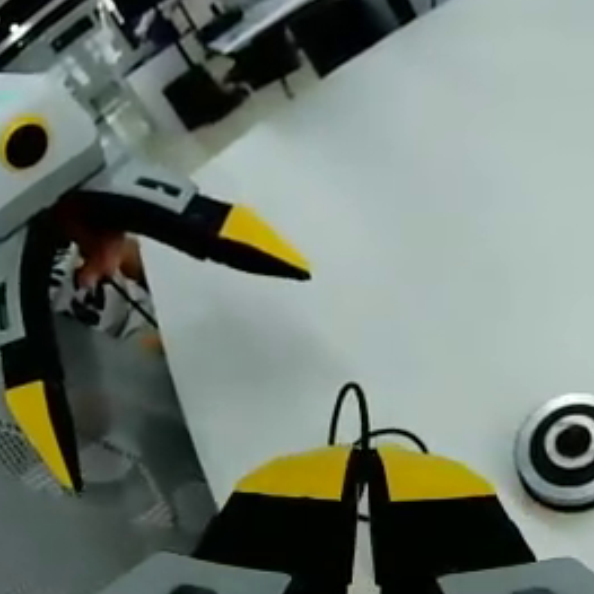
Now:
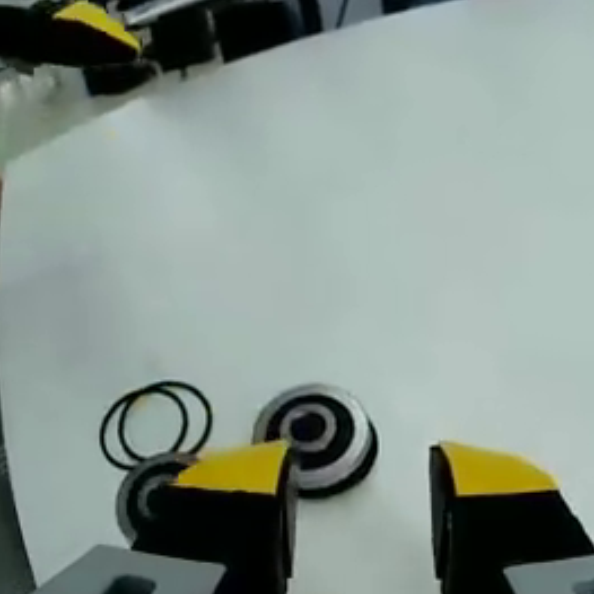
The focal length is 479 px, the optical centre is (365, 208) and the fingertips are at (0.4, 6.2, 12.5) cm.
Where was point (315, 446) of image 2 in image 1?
[580, 460]
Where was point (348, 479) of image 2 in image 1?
out of view
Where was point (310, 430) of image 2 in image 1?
[575, 444]
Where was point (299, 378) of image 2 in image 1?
[546, 389]
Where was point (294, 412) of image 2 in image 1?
[557, 426]
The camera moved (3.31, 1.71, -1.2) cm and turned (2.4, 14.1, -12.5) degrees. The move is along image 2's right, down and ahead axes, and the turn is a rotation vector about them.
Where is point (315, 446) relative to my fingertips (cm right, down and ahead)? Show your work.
In image 1: (580, 460)
Lens distortion: too large to triangulate
Depth ≈ 14.7 cm
Right of the camera ≈ -1.7 cm
Down from the camera ≈ 8.0 cm
From the fingertips = (right, down, depth) - fingertips = (-1.7, 8.0, 14.7) - (0.4, 6.2, 12.5) = (-2.1, 1.8, 2.2) cm
Between the fingers? no
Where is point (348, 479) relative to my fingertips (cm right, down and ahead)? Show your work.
In image 1: out of view, so can't triangulate
Depth ≈ 14.5 cm
Right of the camera ≈ -0.6 cm
Down from the camera ≈ 9.2 cm
From the fingertips = (right, down, depth) - fingertips = (-0.6, 9.2, 14.5) - (0.4, 6.2, 12.5) = (-1.0, 3.0, 2.0) cm
Between the fingers? no
